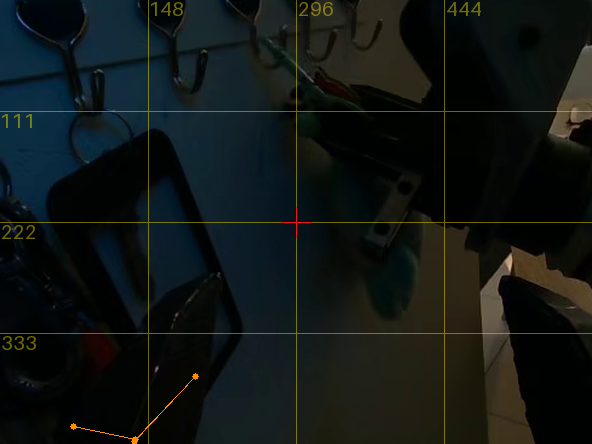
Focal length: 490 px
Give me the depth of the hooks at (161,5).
~17.7 cm
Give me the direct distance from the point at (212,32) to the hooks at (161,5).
~2.8 cm
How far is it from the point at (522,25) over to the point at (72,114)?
~13.8 cm
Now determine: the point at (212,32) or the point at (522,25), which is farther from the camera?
The point at (212,32)
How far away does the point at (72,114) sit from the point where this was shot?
~15.5 cm
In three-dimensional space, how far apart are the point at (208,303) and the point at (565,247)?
~15.3 cm
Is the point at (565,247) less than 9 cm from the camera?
No
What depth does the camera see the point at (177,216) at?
~19.2 cm
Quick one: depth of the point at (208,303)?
~10.4 cm
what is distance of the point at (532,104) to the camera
~14.3 cm
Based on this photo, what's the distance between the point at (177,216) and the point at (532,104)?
~13.2 cm
